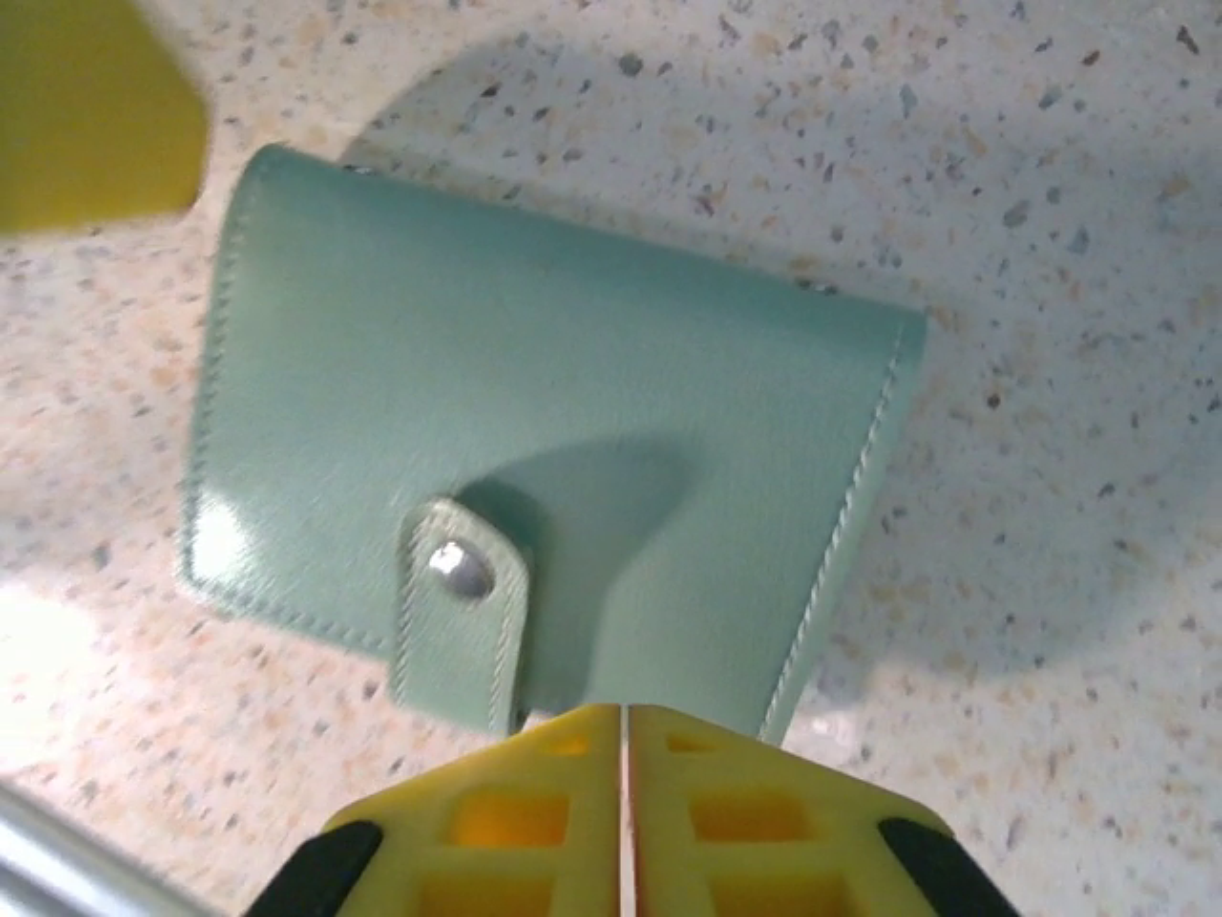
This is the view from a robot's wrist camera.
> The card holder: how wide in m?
Roughly 0.105 m.
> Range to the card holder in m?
Roughly 0.107 m.
